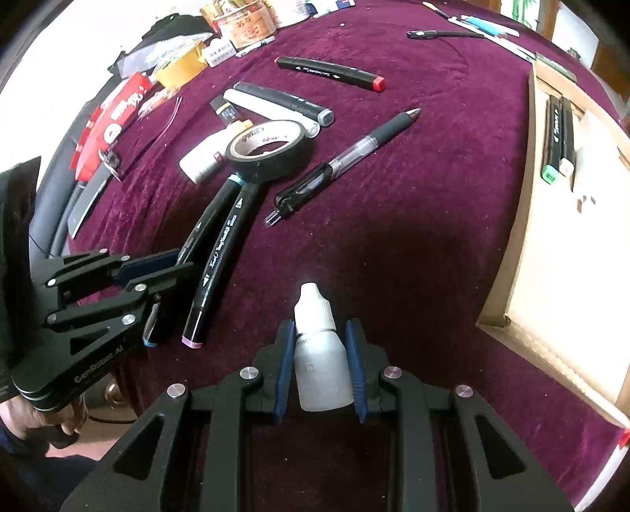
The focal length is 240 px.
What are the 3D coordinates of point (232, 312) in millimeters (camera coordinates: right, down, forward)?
(-55, 30, 149)

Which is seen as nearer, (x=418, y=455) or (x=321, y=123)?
(x=418, y=455)

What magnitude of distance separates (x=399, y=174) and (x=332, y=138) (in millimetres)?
60

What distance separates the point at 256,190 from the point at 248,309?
0.08 metres

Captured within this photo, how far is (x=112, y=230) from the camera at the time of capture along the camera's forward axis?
21.6 centimetres

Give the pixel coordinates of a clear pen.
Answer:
(347,158)

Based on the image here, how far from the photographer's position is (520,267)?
7.8 cm

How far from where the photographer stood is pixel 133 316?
96mm

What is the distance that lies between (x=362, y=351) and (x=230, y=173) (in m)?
0.17

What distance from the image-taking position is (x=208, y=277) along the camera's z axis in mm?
145

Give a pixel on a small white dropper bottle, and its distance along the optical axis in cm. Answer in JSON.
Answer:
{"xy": [321, 362], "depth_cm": 10.4}

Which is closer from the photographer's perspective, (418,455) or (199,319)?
(418,455)

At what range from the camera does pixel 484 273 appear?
0.12 m

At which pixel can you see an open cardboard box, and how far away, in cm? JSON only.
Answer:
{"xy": [524, 236], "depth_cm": 8.3}

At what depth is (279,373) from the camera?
80mm

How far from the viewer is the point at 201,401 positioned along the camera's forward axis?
0.07 metres

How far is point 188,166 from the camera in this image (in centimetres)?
16.6

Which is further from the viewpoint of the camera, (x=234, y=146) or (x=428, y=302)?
(x=234, y=146)

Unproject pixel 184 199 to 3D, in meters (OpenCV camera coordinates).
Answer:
(-0.120, -0.061, 0.190)

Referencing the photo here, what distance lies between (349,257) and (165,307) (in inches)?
5.20
